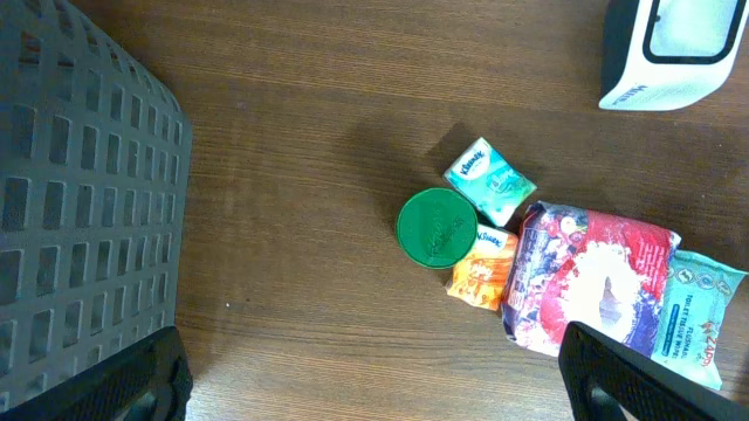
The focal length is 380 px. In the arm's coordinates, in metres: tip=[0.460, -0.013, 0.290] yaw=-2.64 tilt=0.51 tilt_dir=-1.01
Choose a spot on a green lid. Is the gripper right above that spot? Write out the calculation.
Green lid: at (438, 223)
Spot straight below the gripper: (383, 258)
Offset right in the image ≈ 0.044 m
Offset up in the image ≈ 0.035 m
Image right, in the arm's axes = (cos(yaw), sin(yaw)) = (cos(-2.64), sin(-2.64)) = (-0.877, -0.481)
Image up, in the arm's axes = (-sin(yaw), cos(yaw)) = (0.481, -0.877)
Move = offset right * image right + offset up * image up = 0.044 * (-0.877, -0.481) + 0.035 * (0.481, -0.877) = (-0.022, -0.052) m
Goal = tip + move = (0.460, -0.013) + (-0.022, -0.052) = (0.438, -0.065) m
Length of the move = sqrt((-0.022)^2 + (-0.052)^2) = 0.056 m
Lined up (within 0.02 m)? 0.056 >= 0.02, so no
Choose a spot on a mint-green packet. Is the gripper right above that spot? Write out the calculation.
Mint-green packet: at (703, 282)
Spot straight below the gripper: (383, 258)
Offset right in the image ≈ 0.293 m
Offset up in the image ≈ -0.015 m
Image right, in the arm's axes = (cos(yaw), sin(yaw)) = (cos(-2.64), sin(-2.64)) = (-0.877, -0.481)
Image up, in the arm's axes = (-sin(yaw), cos(yaw)) = (0.481, -0.877)
Move = offset right * image right + offset up * image up = 0.293 * (-0.877, -0.481) + (-0.015) * (0.481, -0.877) = (-0.264, -0.128) m
Goal = tip + move = (0.460, -0.013) + (-0.264, -0.128) = (0.196, -0.141) m
Length of the move = sqrt((-0.264)^2 + (-0.128)^2) = 0.293 m
Lined up (within 0.02 m)? 0.293 >= 0.02, so no
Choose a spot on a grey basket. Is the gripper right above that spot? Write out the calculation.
Grey basket: at (97, 130)
Spot straight below the gripper: (383, 258)
Offset right in the image ≈ -0.183 m
Offset up in the image ≈ 0.090 m
Image right, in the arm's axes = (cos(yaw), sin(yaw)) = (cos(-2.64), sin(-2.64)) = (-0.877, -0.481)
Image up, in the arm's axes = (-sin(yaw), cos(yaw)) = (0.481, -0.877)
Move = offset right * image right + offset up * image up = -0.183 * (-0.877, -0.481) + 0.090 * (0.481, -0.877) = (0.204, 0.009) m
Goal = tip + move = (0.460, -0.013) + (0.204, 0.009) = (0.664, -0.004) m
Length of the move = sqrt(0.204^2 + 0.009^2) = 0.204 m
Lined up (within 0.02 m)? 0.204 >= 0.02, so no
